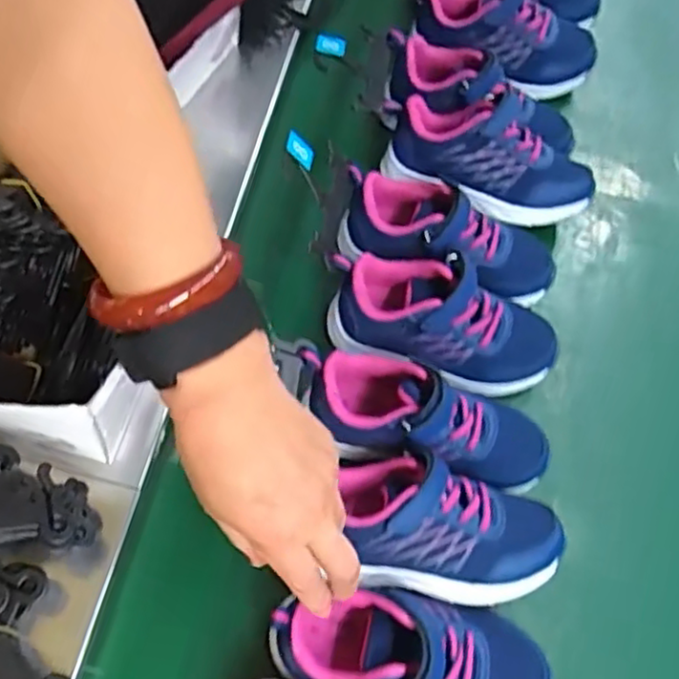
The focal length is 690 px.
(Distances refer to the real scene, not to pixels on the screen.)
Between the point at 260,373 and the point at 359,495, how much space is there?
16.7 cm

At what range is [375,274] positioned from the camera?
525 millimetres

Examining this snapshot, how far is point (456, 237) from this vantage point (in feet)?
1.724

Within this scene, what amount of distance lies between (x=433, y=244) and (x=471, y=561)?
22.9 centimetres

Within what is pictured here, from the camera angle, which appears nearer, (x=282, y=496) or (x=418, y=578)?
(x=282, y=496)

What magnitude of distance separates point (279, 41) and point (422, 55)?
13.5cm

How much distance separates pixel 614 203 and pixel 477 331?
0.231 meters

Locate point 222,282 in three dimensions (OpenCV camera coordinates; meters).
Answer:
(-0.051, -0.023, 0.301)

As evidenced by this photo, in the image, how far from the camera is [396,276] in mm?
523

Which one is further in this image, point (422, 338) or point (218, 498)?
point (422, 338)

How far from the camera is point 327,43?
60.4 cm

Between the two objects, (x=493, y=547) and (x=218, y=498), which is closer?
(x=218, y=498)

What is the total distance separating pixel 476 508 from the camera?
424 millimetres

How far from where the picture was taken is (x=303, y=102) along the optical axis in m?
0.632

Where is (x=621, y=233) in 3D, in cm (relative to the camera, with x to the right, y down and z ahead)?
(24.3, -8.8, 62.9)

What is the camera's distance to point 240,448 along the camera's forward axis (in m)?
0.303

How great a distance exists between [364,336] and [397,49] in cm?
27.3

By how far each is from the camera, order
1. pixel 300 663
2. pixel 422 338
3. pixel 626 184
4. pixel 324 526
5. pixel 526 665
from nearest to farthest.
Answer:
pixel 324 526, pixel 300 663, pixel 526 665, pixel 422 338, pixel 626 184

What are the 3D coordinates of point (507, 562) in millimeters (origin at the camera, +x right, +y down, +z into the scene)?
(103, 138, 412)

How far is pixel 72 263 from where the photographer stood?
43.7 centimetres

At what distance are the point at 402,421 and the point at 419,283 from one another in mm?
125

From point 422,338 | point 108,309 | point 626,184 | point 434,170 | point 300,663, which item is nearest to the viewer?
point 108,309

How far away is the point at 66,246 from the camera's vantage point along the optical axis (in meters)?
0.432
